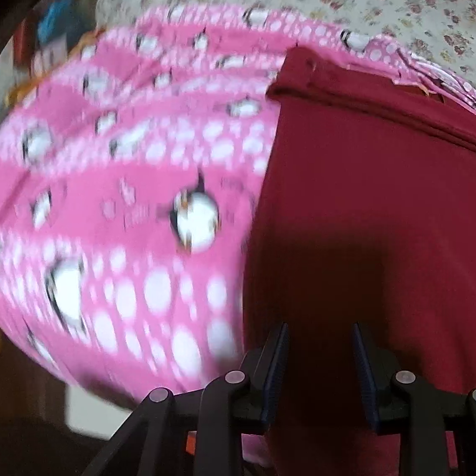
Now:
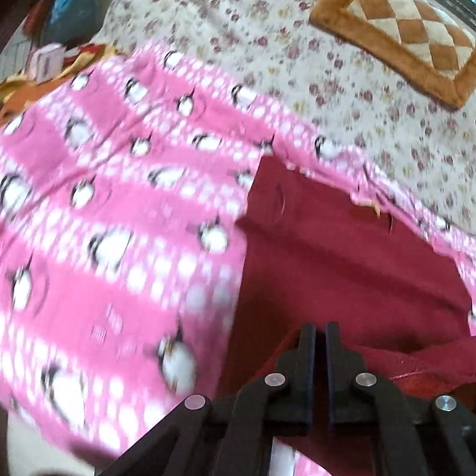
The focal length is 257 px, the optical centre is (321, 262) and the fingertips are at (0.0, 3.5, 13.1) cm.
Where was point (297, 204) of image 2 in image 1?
[331, 69]
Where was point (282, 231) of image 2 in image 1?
[317, 87]
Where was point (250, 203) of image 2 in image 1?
[280, 76]
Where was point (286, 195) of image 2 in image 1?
[317, 62]
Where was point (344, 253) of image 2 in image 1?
[393, 105]
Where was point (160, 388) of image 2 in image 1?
[169, 249]
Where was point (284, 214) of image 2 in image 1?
[317, 72]
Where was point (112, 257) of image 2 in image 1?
[130, 144]
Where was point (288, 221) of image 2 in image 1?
[323, 78]
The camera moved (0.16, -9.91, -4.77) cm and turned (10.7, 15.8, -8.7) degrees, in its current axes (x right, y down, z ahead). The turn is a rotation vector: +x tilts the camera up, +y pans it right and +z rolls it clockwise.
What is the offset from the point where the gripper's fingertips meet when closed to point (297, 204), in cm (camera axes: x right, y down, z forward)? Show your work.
Match in image 1: (331, 69)
Lens distortion: too large to triangulate
Depth ≈ 32.8 cm
Right of the camera = (x - centre x) × depth / focal length = (297 - 321) × 32.8 / 257 = -3.1 cm
Down from the camera = (y - centre y) × depth / focal length = (204 - 262) × 32.8 / 257 = -7.4 cm
From the fingertips = (right, down, depth) - fingertips = (-3.1, -7.4, 32.8) - (0.0, 3.5, 13.1) = (-3.1, -10.9, 19.7) cm
Between the fingers? no
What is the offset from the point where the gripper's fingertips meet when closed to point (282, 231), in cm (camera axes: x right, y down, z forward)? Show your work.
Match in image 1: (317, 87)
Lens distortion: too large to triangulate
Depth ≈ 28.2 cm
Right of the camera = (x - centre x) × depth / focal length = (282 - 321) × 28.2 / 257 = -4.3 cm
Down from the camera = (y - centre y) × depth / focal length = (231 - 262) × 28.2 / 257 = -3.4 cm
From the fingertips = (right, down, depth) - fingertips = (-4.3, -3.4, 28.2) - (0.0, 3.5, 13.1) = (-4.3, -6.9, 15.1) cm
Between the fingers? no
